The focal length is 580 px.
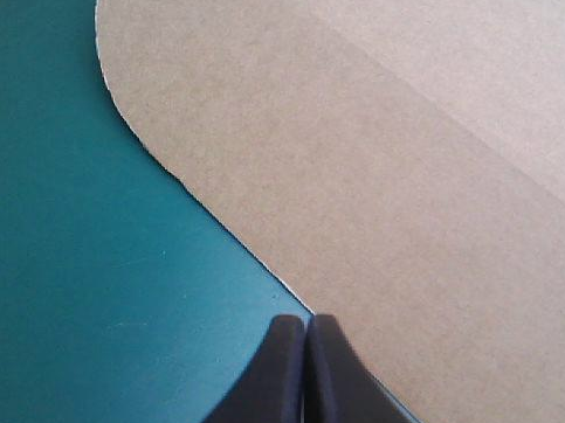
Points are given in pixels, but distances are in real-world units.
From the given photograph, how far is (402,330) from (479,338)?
30mm

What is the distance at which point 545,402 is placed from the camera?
221 mm

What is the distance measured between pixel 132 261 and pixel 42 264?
1.50 inches

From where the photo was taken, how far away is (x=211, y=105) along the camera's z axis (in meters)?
0.280

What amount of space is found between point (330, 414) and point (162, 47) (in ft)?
0.816

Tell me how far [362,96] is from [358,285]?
0.306 feet

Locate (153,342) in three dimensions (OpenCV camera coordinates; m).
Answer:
(-0.052, 0.053, 0.236)

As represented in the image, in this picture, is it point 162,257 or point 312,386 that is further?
point 162,257

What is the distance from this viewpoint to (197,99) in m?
0.281

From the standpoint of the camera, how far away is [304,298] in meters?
0.240

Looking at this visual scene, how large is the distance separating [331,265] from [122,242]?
0.301 ft

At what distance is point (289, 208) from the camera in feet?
0.845

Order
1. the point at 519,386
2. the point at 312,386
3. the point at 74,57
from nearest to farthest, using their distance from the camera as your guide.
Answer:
the point at 312,386, the point at 519,386, the point at 74,57

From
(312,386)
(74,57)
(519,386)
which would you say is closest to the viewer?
(312,386)

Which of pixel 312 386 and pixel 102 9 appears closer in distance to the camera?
pixel 312 386

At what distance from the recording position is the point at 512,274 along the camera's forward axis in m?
0.241

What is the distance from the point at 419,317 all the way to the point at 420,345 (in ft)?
0.037

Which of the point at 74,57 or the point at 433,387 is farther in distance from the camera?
the point at 74,57

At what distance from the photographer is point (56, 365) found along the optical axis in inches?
9.19

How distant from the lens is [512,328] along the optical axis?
0.233 metres

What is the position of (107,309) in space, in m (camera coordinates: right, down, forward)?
(-0.072, 0.040, 0.242)

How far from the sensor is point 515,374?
226 millimetres

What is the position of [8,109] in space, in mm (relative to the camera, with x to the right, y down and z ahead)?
(-134, -50, 288)
